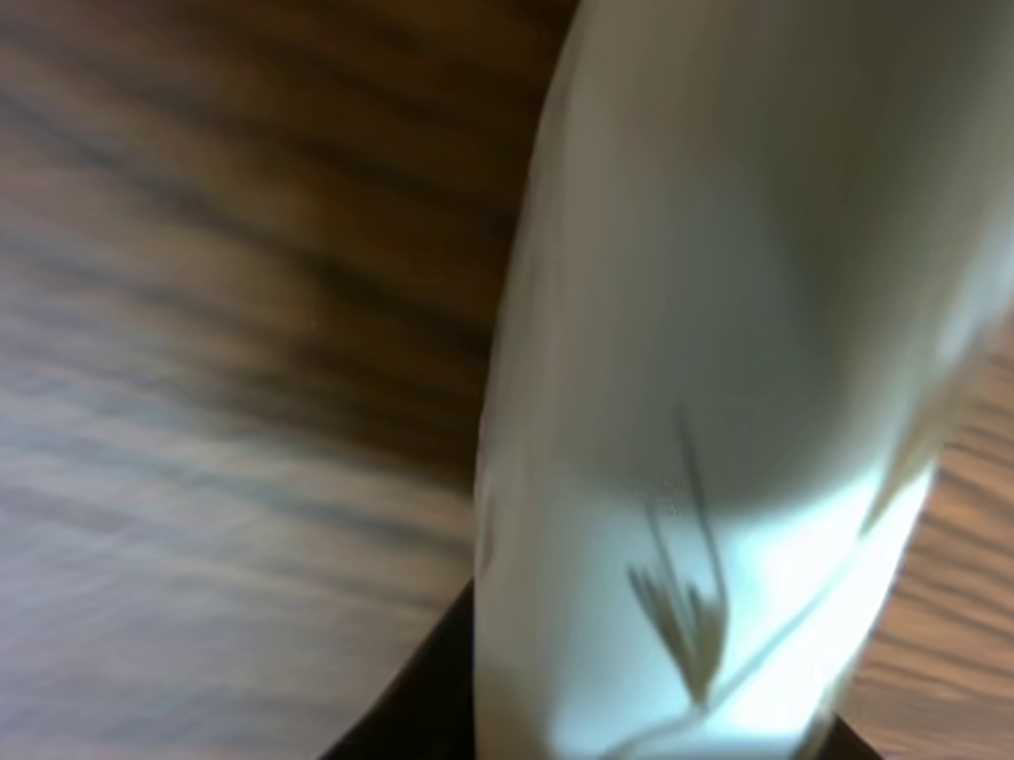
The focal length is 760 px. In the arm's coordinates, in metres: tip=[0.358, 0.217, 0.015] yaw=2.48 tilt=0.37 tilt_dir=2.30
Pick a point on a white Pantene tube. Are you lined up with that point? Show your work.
White Pantene tube: pixel (832, 80)
Spot straight below the gripper: (550, 515)
Error right in the picture ≈ 0.028 m
Error up in the picture ≈ 0.062 m
Picture right, in the arm's axes = (cos(yaw), sin(yaw)) = (cos(2.48), sin(2.48)) = (-0.789, 0.614)
Picture up, in the arm's axes = (-sin(yaw), cos(yaw)) = (-0.614, -0.789)
Move = error right · picture right + error up · picture up = 0.028 · (-0.789, 0.614) + 0.062 · (-0.614, -0.789) = (-0.060, -0.032) m
Target = tip + move = (0.358, 0.217) + (-0.060, -0.032) = (0.298, 0.185) m
Distance to move = √((-0.060)² + (-0.032)²) = 0.068 m
Lined up (within 0.02 m)? 0.068 ≥ 0.02, so no
